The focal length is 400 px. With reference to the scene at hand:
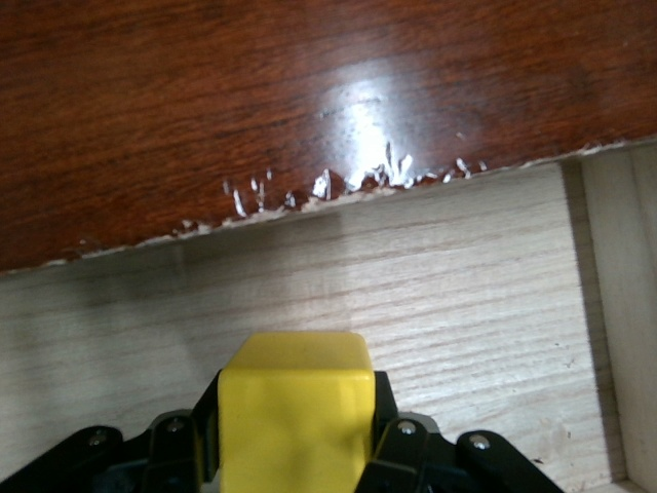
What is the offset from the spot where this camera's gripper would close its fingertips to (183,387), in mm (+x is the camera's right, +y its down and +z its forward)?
(-53, 0, 6)

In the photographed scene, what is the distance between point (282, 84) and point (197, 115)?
0.067ft

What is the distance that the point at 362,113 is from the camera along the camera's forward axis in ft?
0.301

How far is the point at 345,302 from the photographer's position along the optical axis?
17.7 centimetres

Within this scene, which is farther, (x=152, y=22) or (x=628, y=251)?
(x=628, y=251)

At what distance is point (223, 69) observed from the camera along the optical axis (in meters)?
0.089

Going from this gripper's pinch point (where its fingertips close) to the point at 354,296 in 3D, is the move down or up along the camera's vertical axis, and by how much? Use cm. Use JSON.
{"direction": "up", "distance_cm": 3.8}

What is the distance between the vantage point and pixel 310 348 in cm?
14.2

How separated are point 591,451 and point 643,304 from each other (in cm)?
7.9

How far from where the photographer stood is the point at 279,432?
118 millimetres

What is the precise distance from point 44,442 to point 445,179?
0.189m

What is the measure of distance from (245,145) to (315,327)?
106mm

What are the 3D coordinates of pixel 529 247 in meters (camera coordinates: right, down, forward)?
(0.093, -0.001, 0.186)

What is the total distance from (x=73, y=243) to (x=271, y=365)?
0.066 metres

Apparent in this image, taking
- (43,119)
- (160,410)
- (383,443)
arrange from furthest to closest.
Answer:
(160,410) > (383,443) > (43,119)

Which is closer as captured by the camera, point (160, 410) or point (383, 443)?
point (383, 443)

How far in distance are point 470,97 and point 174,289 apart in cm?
13.6

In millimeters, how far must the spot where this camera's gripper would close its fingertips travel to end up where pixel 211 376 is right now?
41

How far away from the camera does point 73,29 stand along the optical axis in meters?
0.086

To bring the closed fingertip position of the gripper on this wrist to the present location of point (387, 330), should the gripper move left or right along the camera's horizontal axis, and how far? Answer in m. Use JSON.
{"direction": "right", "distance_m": 0.036}

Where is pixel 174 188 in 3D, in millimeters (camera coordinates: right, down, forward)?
(-34, -13, 87)

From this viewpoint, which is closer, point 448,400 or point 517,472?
point 517,472

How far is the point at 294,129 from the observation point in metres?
0.090

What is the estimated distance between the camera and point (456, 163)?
93 mm

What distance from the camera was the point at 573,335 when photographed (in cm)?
19.0

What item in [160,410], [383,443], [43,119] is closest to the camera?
[43,119]

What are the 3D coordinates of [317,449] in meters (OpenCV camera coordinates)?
(-0.004, 0.060, 0.118)
